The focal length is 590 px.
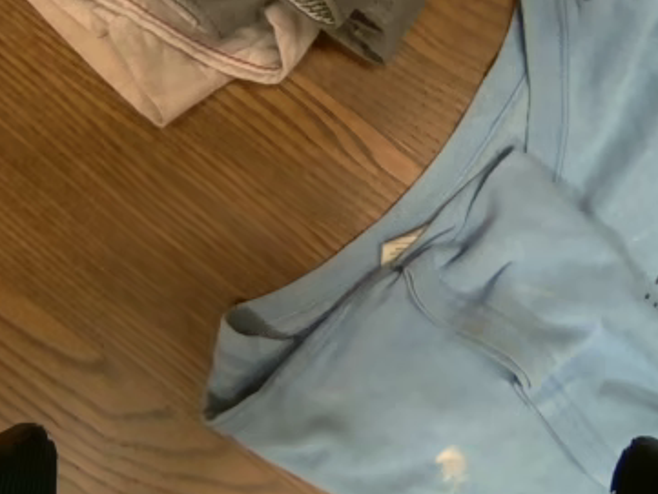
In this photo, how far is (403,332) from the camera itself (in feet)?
0.902

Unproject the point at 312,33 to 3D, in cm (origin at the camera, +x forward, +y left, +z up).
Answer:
(24.6, 0.7, 8.8)

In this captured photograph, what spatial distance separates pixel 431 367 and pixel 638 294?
0.102 meters

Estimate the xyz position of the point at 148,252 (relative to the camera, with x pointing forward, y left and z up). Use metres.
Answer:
(0.278, 0.084, -0.003)

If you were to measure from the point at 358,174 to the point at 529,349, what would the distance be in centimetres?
11.4

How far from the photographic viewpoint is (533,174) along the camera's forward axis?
0.270 meters

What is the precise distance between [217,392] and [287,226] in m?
0.084

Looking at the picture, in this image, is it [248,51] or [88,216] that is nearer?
[248,51]

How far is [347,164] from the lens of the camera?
276 millimetres

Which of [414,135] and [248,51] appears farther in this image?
[414,135]

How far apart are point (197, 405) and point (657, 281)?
225 millimetres

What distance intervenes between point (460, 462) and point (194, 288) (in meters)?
0.149

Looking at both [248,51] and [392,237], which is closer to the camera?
[248,51]

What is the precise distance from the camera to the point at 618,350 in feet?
0.891

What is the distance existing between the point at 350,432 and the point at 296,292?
0.070m

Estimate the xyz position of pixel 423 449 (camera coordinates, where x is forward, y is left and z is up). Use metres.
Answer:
(0.277, -0.045, -0.095)

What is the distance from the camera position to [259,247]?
278mm

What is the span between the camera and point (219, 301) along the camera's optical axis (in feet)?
0.915

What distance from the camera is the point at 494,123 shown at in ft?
0.897

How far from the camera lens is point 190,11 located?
0.208m

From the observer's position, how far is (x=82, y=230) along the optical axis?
0.913 ft
